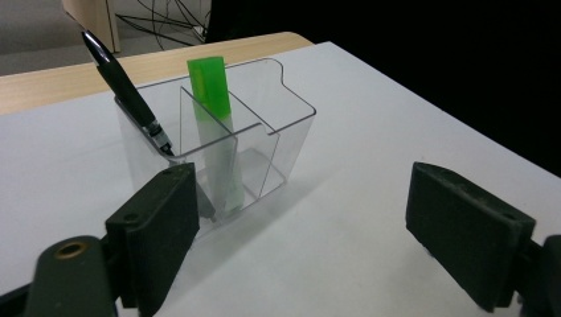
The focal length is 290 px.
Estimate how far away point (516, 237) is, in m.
0.063
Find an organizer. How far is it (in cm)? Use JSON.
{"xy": [242, 148], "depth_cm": 17.8}
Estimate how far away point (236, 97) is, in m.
0.231
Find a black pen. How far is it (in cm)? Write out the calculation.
Pixel: (131, 102)
Edges: (116, 100), (135, 88)
Size in the image = √((135 - 116)² + (100 - 88)²) = 22 px
True size ≈ 1.2 cm
Distance from the camera = focal length × true size / size in the image = 290 × 1.2 / 22 = 15.8 cm
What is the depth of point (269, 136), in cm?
19.2
